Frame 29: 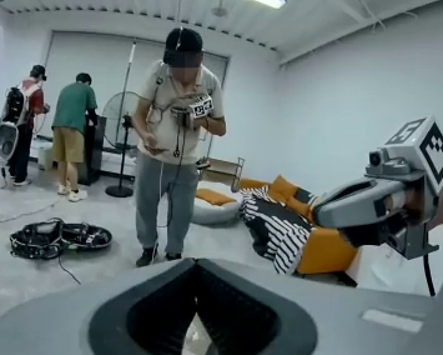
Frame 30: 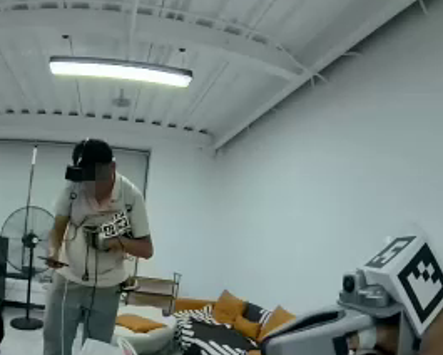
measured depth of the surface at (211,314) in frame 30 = 2.82 metres
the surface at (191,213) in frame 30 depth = 3.99 metres
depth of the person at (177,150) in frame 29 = 1.12 metres
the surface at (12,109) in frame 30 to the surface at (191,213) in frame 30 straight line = 3.23 metres
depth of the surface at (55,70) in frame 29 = 2.48 metres
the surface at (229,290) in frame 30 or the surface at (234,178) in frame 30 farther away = the surface at (234,178) in frame 30
